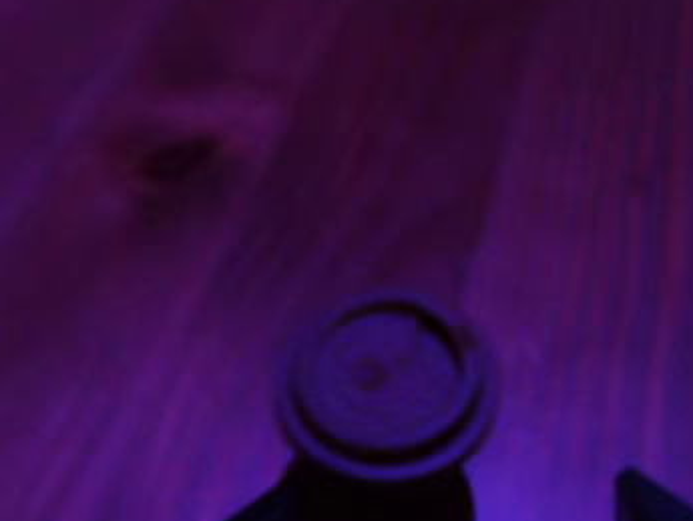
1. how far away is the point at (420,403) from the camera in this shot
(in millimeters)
Approximately 119 millimeters.
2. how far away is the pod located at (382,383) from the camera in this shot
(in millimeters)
Approximately 122 millimeters.
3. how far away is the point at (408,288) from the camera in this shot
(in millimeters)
Approximately 170 millimeters.
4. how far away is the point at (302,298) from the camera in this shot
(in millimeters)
Approximately 169 millimeters.
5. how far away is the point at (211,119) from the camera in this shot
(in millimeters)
Approximately 199 millimeters.
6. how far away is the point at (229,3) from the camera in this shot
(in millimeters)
Approximately 224 millimeters.
